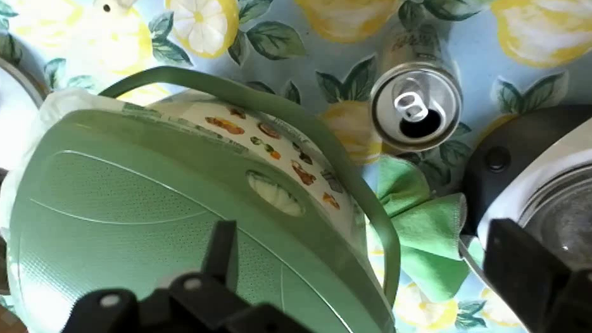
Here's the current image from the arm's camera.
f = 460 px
greater camera distance (the green cloth seen at (429, 235), pixel (26, 230)) - The green cloth seen at (429, 235).
greater camera distance (pixel (432, 275), the green carry handle seen at (390, 242)) - Pixel (432, 275).
greater camera distance (pixel (351, 44), pixel (4, 140)) - Pixel (4, 140).
greater camera distance (pixel (201, 320), pixel (396, 97)) - Pixel (396, 97).
distance from camera to pixel (367, 212) - 38.6 cm.
